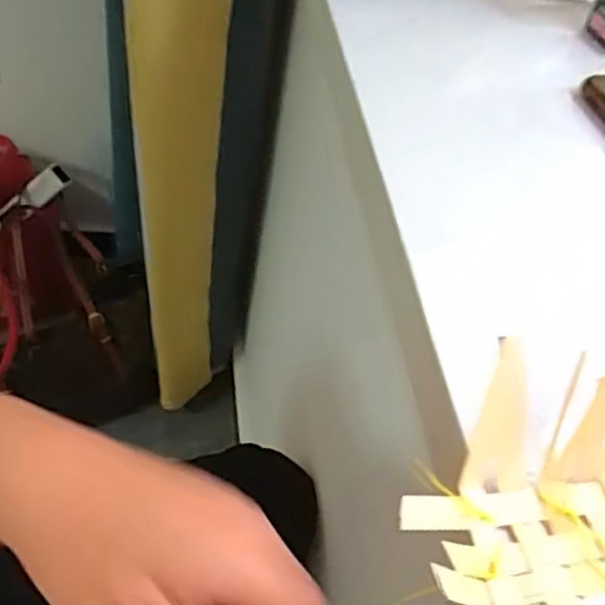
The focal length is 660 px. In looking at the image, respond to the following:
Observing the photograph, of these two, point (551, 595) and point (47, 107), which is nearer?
point (551, 595)

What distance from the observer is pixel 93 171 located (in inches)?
47.31

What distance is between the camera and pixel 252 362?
3.727 feet

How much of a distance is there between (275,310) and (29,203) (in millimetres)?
426

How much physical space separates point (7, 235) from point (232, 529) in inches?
36.59

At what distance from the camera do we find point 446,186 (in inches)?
25.46

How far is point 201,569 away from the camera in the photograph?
0.201 metres

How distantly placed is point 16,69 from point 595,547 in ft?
3.447

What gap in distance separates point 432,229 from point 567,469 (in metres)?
0.473

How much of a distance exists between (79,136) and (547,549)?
42.52 inches

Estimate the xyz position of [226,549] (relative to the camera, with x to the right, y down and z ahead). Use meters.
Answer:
(-0.025, 0.079, 0.208)

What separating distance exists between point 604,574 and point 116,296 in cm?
93.3

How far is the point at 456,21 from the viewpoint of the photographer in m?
0.515

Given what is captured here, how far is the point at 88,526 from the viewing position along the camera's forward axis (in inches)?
8.09

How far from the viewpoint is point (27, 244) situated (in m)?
1.020

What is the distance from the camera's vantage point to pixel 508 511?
22.0cm

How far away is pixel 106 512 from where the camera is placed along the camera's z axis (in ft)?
0.684

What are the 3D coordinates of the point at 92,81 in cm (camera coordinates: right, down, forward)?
(-33.7, -34.8, 104.1)

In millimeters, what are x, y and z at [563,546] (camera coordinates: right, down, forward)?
(83, 79, 217)
